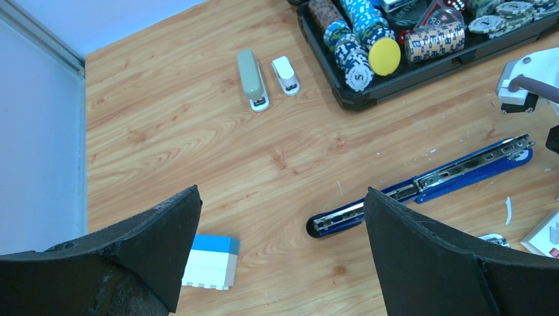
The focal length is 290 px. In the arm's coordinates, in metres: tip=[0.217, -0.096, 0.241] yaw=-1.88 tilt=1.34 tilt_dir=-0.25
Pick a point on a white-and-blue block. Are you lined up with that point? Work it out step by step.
White-and-blue block: pixel (210, 269)
Where the gripper would land if lowered straight down: (325, 251)
Gap right in the picture ~ -0.137 m
Gap up in the picture ~ -0.023 m
Picture right, in the arm's axes = (cos(yaw), sin(yaw)) = (cos(-1.88), sin(-1.88)) = (-0.304, -0.953)
Picture up, in the arm's axes = (-sin(yaw), cos(yaw)) = (0.953, -0.304)
Move = gap right * picture right + gap up * picture up = -0.137 * (-0.304, -0.953) + (-0.023) * (0.953, -0.304) = (0.020, 0.138) m
New position = tip + move = (0.217, -0.096) + (0.020, 0.138) = (0.237, 0.042) m
Length of the move = sqrt(0.020**2 + 0.138**2) = 0.139 m
Lined up (within 0.02 m)? 0.139 >= 0.02, so no
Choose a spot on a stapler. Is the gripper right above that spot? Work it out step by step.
Stapler: pixel (249, 67)
Where the gripper would land if lowered straight down: (325, 251)
Gap right in the picture ~ -0.099 m
Gap up in the picture ~ 0.270 m
Picture right, in the arm's axes = (cos(yaw), sin(yaw)) = (cos(-1.88), sin(-1.88)) = (-0.304, -0.953)
Picture up, in the arm's axes = (-sin(yaw), cos(yaw)) = (0.953, -0.304)
Move = gap right * picture right + gap up * picture up = -0.099 * (-0.304, -0.953) + 0.270 * (0.953, -0.304) = (0.287, 0.012) m
New position = tip + move = (0.217, -0.096) + (0.287, 0.012) = (0.504, -0.084) m
Length of the move = sqrt(0.287**2 + 0.012**2) = 0.287 m
Lined up (within 0.02 m)? 0.287 >= 0.02, so no
